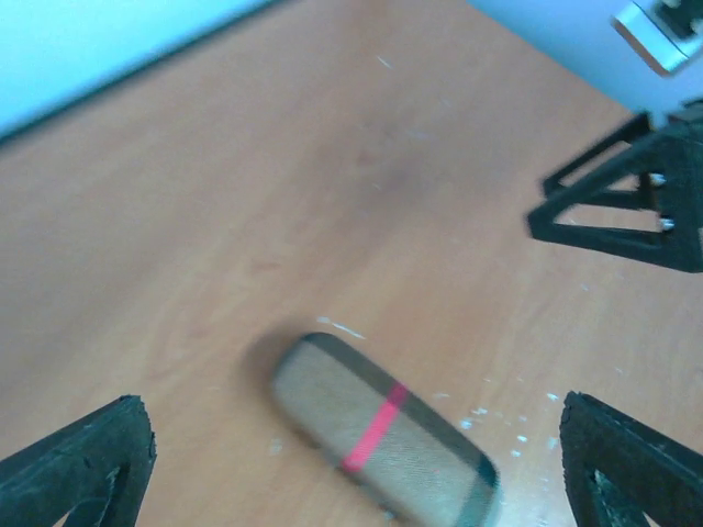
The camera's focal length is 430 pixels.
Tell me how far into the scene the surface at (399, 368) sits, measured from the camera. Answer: 31.0 cm
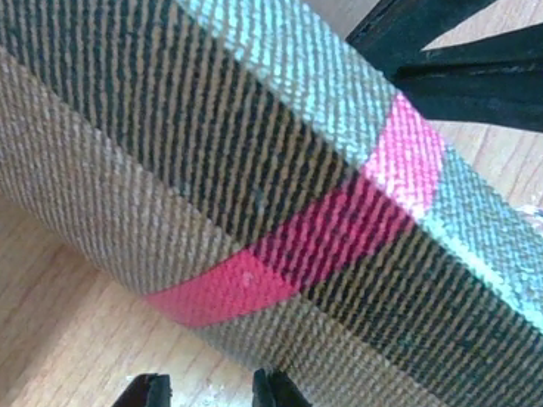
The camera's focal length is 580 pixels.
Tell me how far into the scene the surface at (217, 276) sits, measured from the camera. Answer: 7.4 cm
